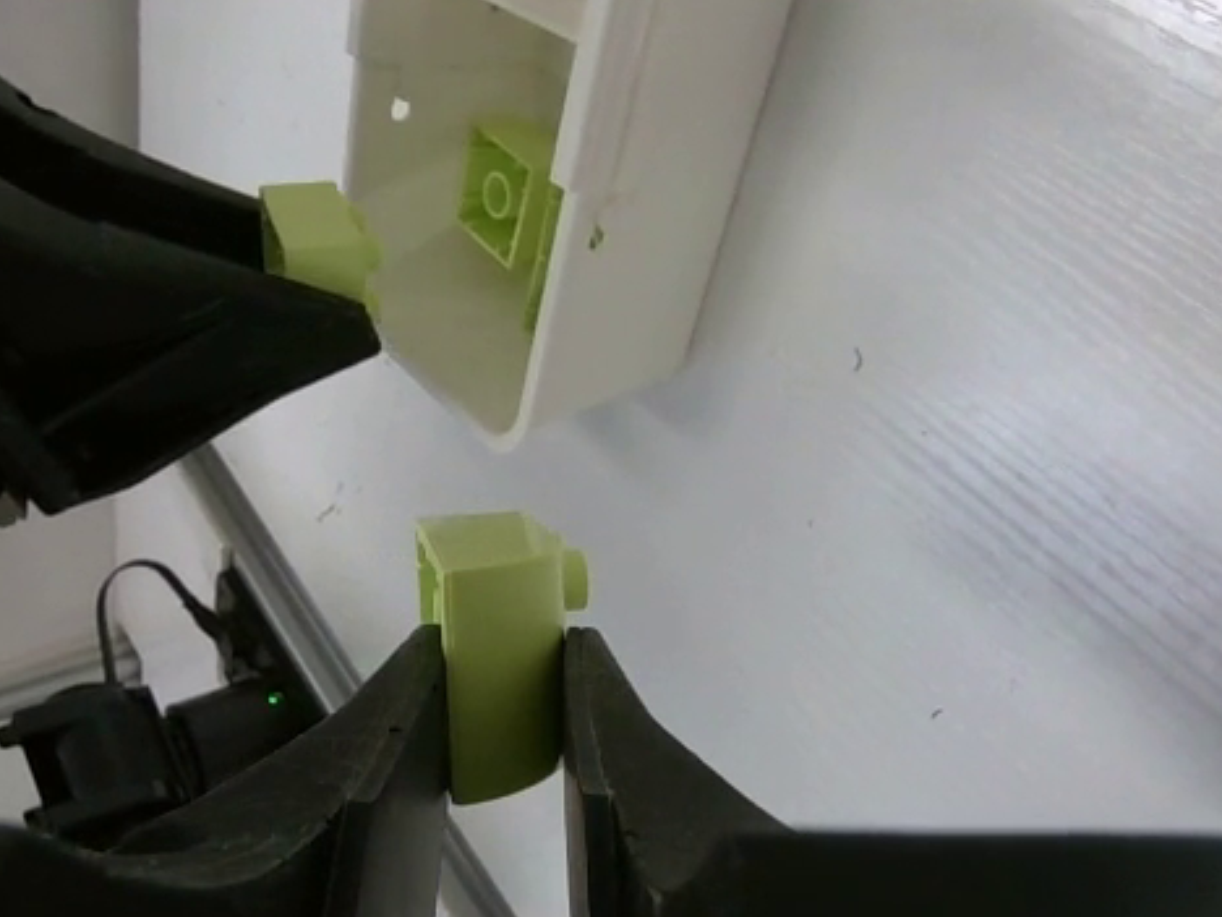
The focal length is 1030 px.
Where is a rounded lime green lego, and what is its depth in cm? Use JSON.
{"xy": [505, 578], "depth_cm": 13.5}
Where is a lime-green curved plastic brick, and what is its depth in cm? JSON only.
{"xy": [319, 244], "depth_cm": 23.8}
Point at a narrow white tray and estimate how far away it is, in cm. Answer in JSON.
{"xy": [614, 22], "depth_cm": 19.6}
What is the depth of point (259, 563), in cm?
58.2
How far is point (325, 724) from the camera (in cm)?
10.4
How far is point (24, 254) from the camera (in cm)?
20.2
